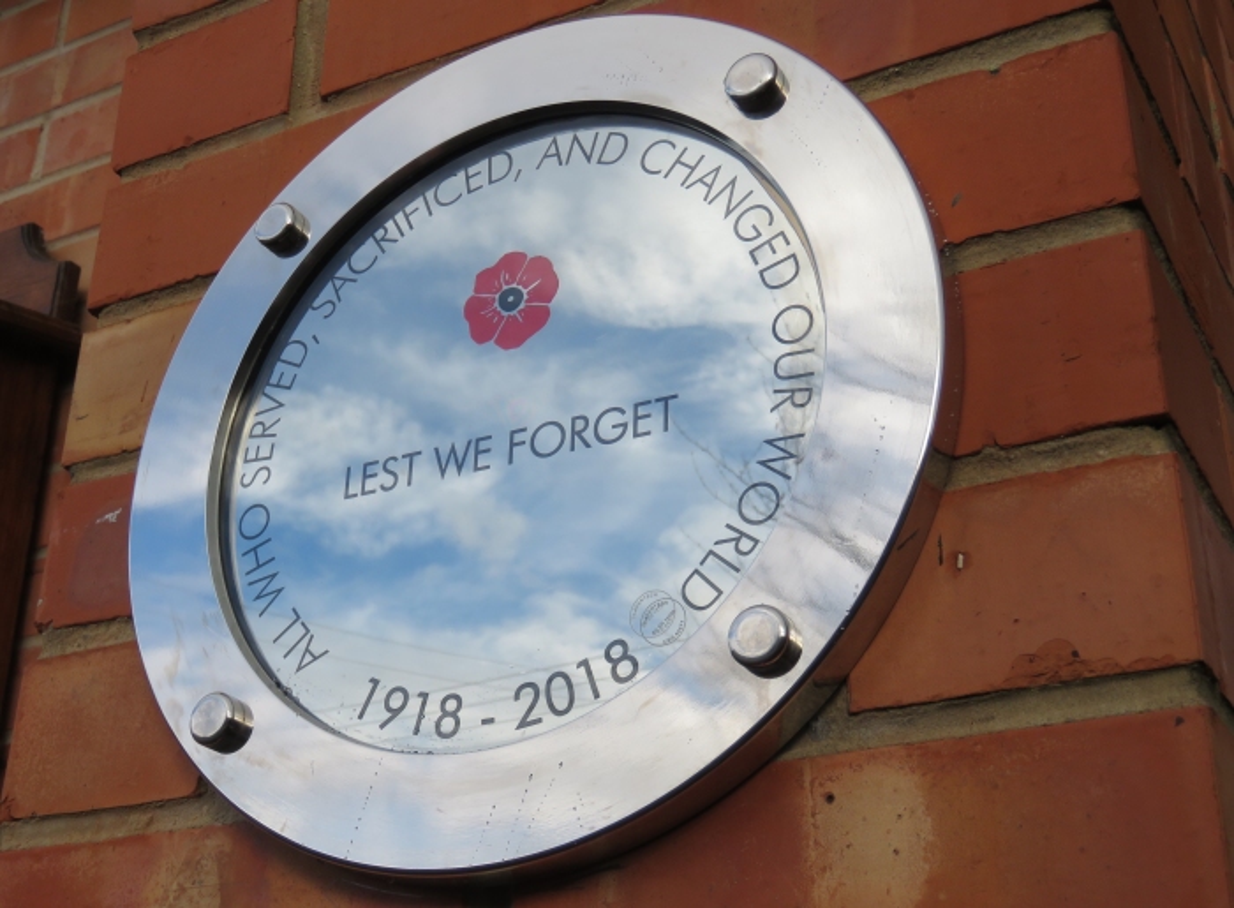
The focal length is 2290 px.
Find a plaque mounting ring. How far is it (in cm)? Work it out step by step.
Location: (688, 686)
Edge pixels: (279, 834), (857, 101)
Apparent size = √((857 − 279)² + (834 − 101)²) = 933 px
Physical size ≈ 32.5 cm
Depth = focal length × physical size ÷ apparent size = 2290 × 32.5 ÷ 933 = 79.8 cm
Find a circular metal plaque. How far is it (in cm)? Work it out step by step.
Location: (540, 454)
Edge pixels: (251, 813), (836, 87)
Apparent size = √((836 − 251)² + (813 − 87)²) = 932 px
Physical size ≈ 33.6 cm
Depth = focal length × physical size ÷ apparent size = 2290 × 33.6 ÷ 932 = 82.6 cm
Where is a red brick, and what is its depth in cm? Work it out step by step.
Location: (1042, 586)
Edge pixels: (848, 681), (1183, 526)
Apparent size = √((1183 − 848)² + (681 − 526)²) = 369 px
Physical size ≈ 12.1 cm
Depth = focal length × physical size ÷ apparent size = 2290 × 12.1 ÷ 369 = 75.1 cm
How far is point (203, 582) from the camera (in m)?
0.869
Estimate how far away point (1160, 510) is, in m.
0.745
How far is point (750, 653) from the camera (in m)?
0.745
